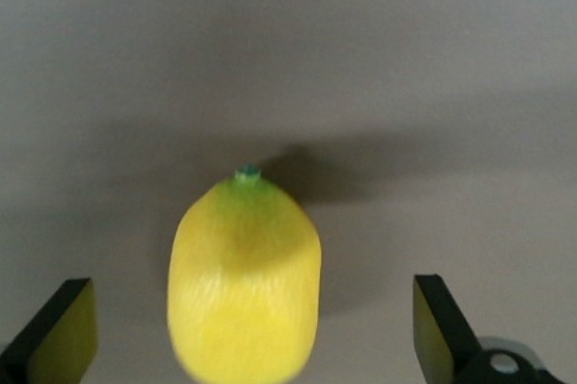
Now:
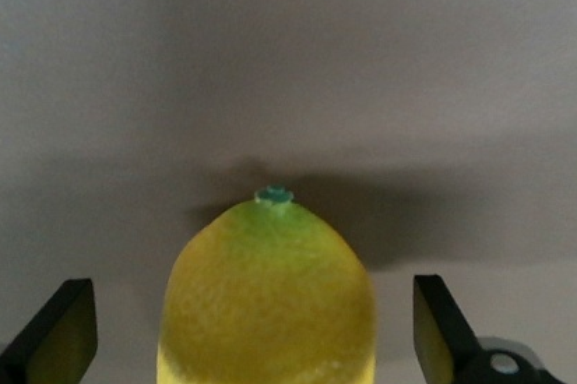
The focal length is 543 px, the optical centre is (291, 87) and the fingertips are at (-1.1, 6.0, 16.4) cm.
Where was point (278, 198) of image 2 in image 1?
[251, 175]
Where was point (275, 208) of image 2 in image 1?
[249, 185]
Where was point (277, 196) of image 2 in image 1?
[250, 173]
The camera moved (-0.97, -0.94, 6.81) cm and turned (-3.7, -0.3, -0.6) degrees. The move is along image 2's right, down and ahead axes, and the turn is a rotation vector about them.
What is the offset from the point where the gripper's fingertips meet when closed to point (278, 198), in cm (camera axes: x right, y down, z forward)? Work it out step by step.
Match in image 1: (251, 175)
Lens distortion: small
With the camera's turn undone = (251, 175) rotated by (3.7, 0.3, 0.6) degrees = (253, 139)
Parallax in y = 139 - 198 = -59 px
Pixels from centre = 139 - 87 = 52 px
Depth = (focal length · move down - pixels from centre · move ahead) / parallax = (543 · (-0.94) - 52 · 6.81) / (-59) = (-510.42 - 354.12) / (-59) = -864.54 / (-59) = 14.7 cm
Right of the camera = (x - centre x) · depth / focal length = (278 - 291) · 14.7 / 543 = -0.4 cm
Down from the camera = (y - centre y) · depth / focal length = (198 - 87) · 14.7 / 543 = 3.0 cm
From the fingertips = (right, down, depth) - fingertips = (-0.4, 3.0, 14.7) - (-1.1, 6.0, 16.4) = (0.7, -3.0, -1.7) cm
Between the fingers? no
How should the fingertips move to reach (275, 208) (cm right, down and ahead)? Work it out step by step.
Match in image 1: (249, 185)
Lens distortion: small
With the camera's turn undone = (249, 185) rotated by (3.7, 0.3, 0.6) degrees = (251, 149)
Parallax in y = 149 - 208 = -59 px
Pixels from centre = 149 - 87 = 62 px
Depth = (focal length · move down - pixels from centre · move ahead) / parallax = (543 · (-0.94) - 62 · 6.81) / (-59) = (-510.42 - 422.22) / (-59) = -932.64 / (-59) = 15.8 cm
Right of the camera = (x - centre x) · depth / focal length = (275 - 291) · 15.8 / 543 = -0.5 cm
Down from the camera = (y - centre y) · depth / focal length = (208 - 87) · 15.8 / 543 = 3.5 cm
From the fingertips = (right, down, depth) - fingertips = (-0.5, 3.5, 15.8) - (-1.1, 6.0, 16.4) = (0.6, -2.5, -0.6) cm
Between the fingers? no
